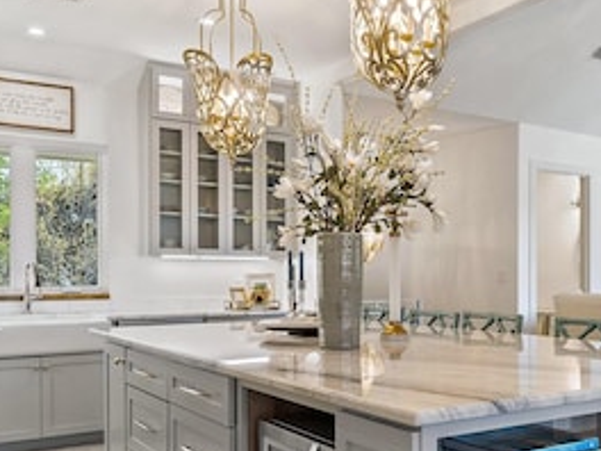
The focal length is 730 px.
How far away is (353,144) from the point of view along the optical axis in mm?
2581

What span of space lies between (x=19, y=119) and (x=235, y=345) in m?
3.70

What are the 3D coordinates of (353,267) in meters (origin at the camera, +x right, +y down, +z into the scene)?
(0.19, 0.15, 2.51)

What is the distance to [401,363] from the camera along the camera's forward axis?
83.5 inches

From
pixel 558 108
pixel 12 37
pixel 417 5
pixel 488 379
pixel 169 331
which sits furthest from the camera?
pixel 558 108

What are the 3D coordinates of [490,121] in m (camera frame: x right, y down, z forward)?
(1.78, -0.96, 6.71)

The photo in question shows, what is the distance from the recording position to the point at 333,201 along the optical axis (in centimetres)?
256

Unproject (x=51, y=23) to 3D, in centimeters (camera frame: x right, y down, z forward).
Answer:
(-156, -127, 519)

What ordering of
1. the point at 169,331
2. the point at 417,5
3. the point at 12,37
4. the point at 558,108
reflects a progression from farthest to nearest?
the point at 558,108 > the point at 12,37 > the point at 169,331 > the point at 417,5

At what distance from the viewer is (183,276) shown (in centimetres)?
609

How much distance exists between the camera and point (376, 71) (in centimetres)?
244

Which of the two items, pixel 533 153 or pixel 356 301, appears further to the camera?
pixel 533 153

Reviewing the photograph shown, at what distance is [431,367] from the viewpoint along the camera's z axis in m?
1.99

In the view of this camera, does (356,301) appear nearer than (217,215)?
Yes

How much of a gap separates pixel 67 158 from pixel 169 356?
360 cm

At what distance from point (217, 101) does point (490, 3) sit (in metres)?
1.88

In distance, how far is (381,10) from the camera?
239 cm

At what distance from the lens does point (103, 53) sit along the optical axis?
580cm

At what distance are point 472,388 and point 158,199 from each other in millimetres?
4504

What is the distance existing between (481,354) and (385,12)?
1.14 meters

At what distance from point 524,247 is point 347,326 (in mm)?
4427

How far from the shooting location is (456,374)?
1.84 metres

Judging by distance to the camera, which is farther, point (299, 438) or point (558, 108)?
point (558, 108)
